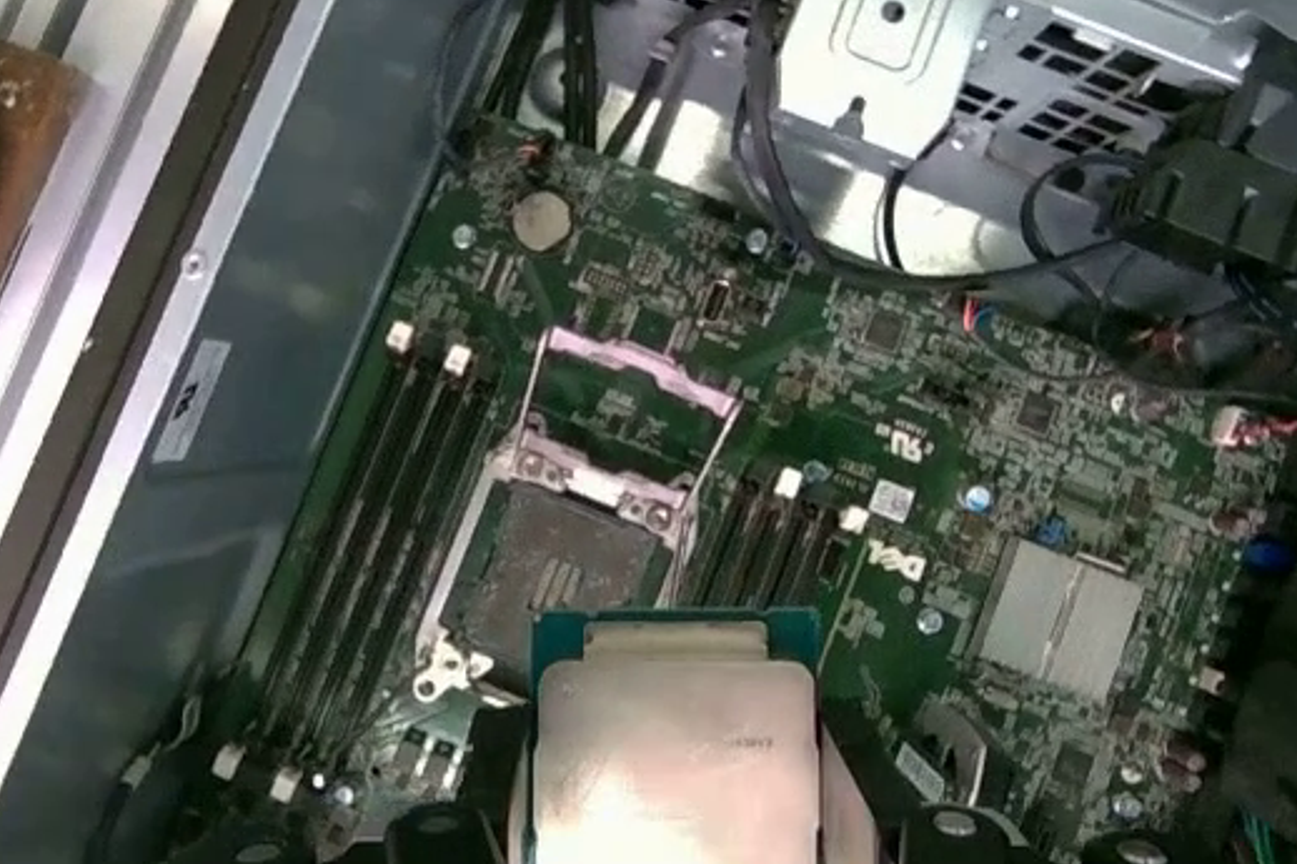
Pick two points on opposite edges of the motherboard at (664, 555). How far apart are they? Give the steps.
Actual span ≈ 30.7 cm
Edge pixels: (331, 426), (1200, 763)
Apparent span = √((1200 - 331)² + (763 - 426)²) = 932 px
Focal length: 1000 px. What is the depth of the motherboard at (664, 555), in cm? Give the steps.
Depth = focal length × actual span / apparent span = 1000 × 30.7 / 932 = 32.9 cm
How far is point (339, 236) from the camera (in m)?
0.280
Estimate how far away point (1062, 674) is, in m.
0.321
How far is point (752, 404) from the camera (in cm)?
33.9
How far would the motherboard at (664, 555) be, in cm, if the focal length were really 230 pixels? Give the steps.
Depth = focal length × actual span / apparent span = 230 × 30.7 / 932 = 7.6 cm
